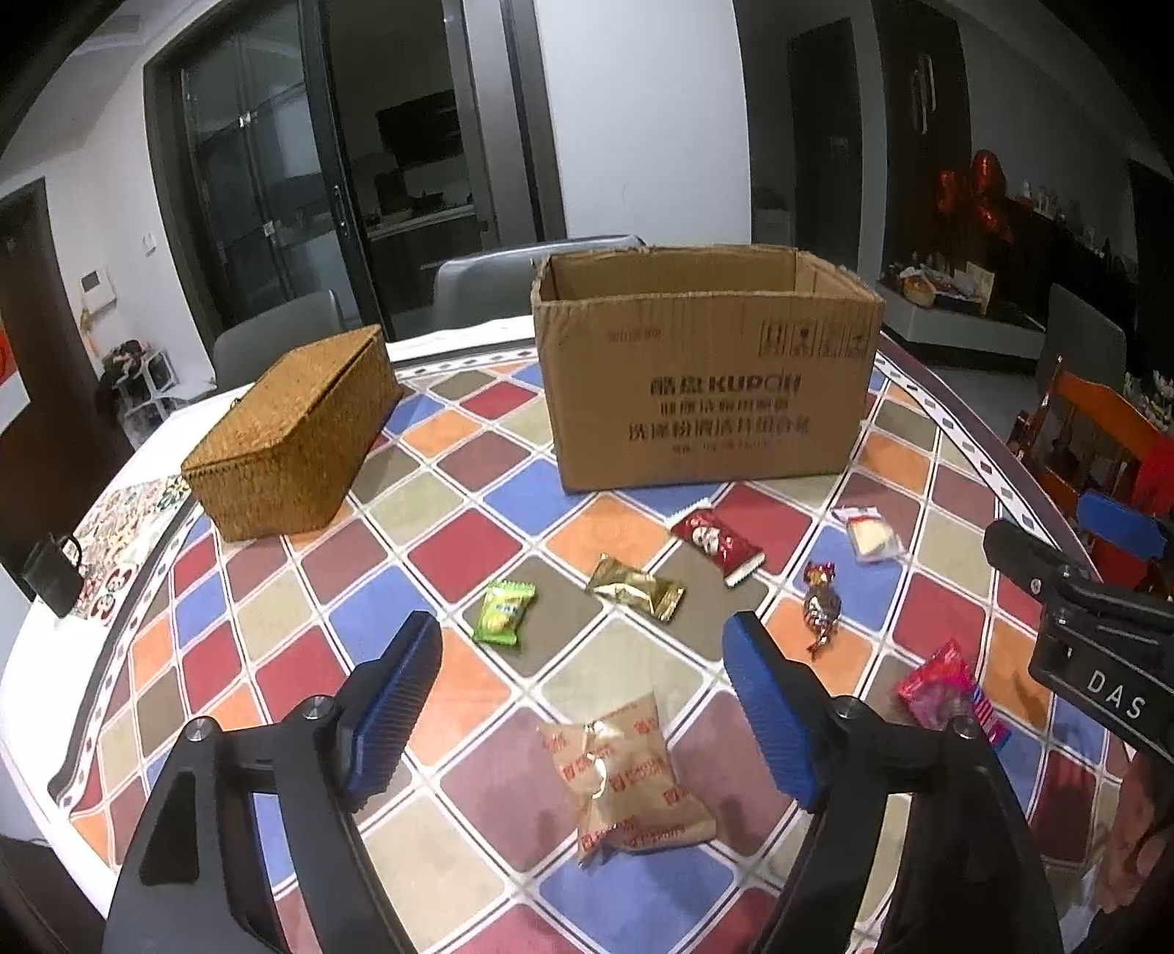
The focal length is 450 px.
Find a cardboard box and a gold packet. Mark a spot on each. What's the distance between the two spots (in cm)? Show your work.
Cardboard box: at (727, 362), depth ≈ 26.4 cm
Gold packet: at (617, 581), depth ≈ 27.1 cm
Difference across the image ≈ 15.2 cm
Depth difference = 27.1 − 26.4 = 0.7 cm
Distance = √(difference across the image² + depth difference²) = √(15.2² + 0.7²) = 15.2 cm
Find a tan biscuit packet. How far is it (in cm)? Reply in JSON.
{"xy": [613, 759], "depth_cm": 16.9}
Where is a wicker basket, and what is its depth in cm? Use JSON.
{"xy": [279, 461], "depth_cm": 30.4}
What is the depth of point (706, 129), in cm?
98.3
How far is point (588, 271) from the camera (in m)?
0.357
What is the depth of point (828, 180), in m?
2.158
